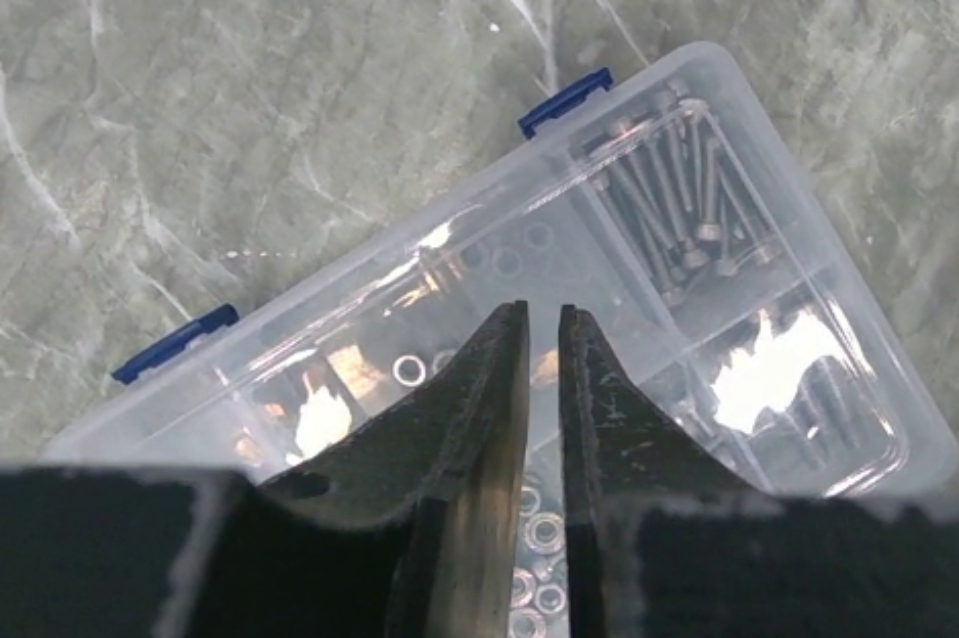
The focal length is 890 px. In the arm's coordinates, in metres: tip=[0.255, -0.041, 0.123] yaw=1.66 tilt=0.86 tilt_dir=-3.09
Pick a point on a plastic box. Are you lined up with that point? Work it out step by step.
Plastic box: at (743, 320)
Where the gripper would land if it went straight down: (542, 274)
Error right in the image ≈ 0.055 m
Error up in the image ≈ -0.011 m
Image right, in the arm's axes = (cos(yaw), sin(yaw)) = (cos(1.66), sin(1.66)) = (-0.089, 0.996)
Image up, in the arm's axes = (-sin(yaw), cos(yaw)) = (-0.996, -0.089)
Move = error right × image right + error up × image up = 0.055 × (-0.089, 0.996) + (-0.011) × (-0.996, -0.089) = (0.006, 0.056) m
Target = tip + move = (0.255, -0.041) + (0.006, 0.056) = (0.261, 0.015) m
Length of the move = √(0.006² + 0.056²) = 0.056 m
Lined up (within 0.02 m)? 0.056 ≥ 0.02, so no
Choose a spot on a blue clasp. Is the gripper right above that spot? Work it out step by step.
Blue clasp: at (223, 315)
Where the gripper would land if it went straight down: (542, 274)
Error right in the image ≈ -0.084 m
Error up in the image ≈ -0.010 m
Image right, in the arm's axes = (cos(yaw), sin(yaw)) = (cos(1.66), sin(1.66)) = (-0.089, 0.996)
Image up, in the arm's axes = (-sin(yaw), cos(yaw)) = (-0.996, -0.089)
Move = error right × image right + error up × image up = -0.084 × (-0.089, 0.996) + (-0.010) × (-0.996, -0.089) = (0.017, -0.083) m
Target = tip + move = (0.255, -0.041) + (0.017, -0.083) = (0.272, -0.124) m
Length of the move = √(0.017² + (-0.083)²) = 0.085 m
Lined up (within 0.02 m)? 0.085 ≥ 0.02, so no
